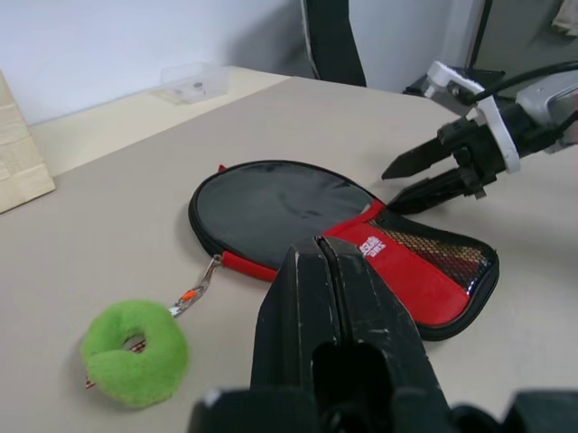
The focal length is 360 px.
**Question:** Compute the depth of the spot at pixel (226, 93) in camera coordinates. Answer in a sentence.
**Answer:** In camera coordinates, the spot at pixel (226, 93) has a depth of 28.5 inches.

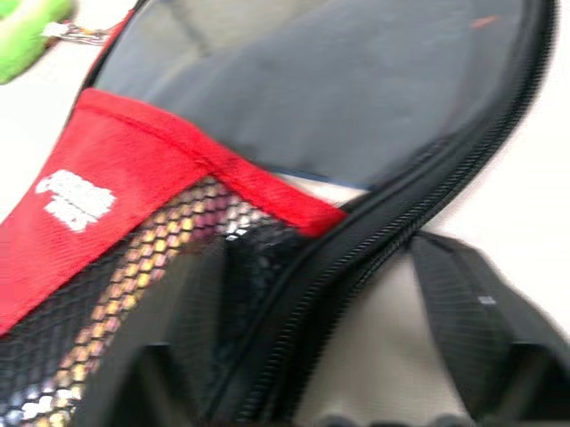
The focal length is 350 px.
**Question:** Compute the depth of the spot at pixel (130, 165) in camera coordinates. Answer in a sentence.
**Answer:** In camera coordinates, the spot at pixel (130, 165) has a depth of 4.7 inches.

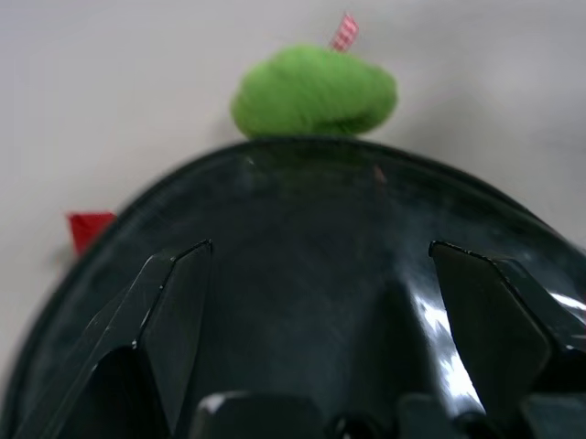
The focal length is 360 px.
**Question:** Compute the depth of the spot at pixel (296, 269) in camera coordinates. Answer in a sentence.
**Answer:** In camera coordinates, the spot at pixel (296, 269) has a depth of 4.7 inches.

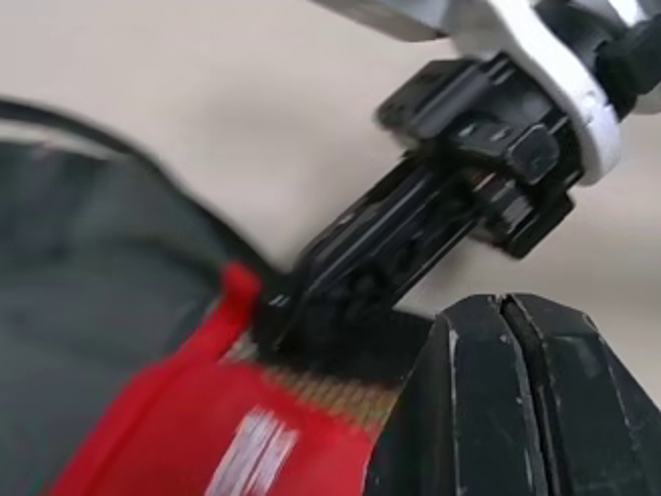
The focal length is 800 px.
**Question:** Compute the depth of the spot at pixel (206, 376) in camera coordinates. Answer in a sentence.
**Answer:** In camera coordinates, the spot at pixel (206, 376) has a depth of 8.6 inches.

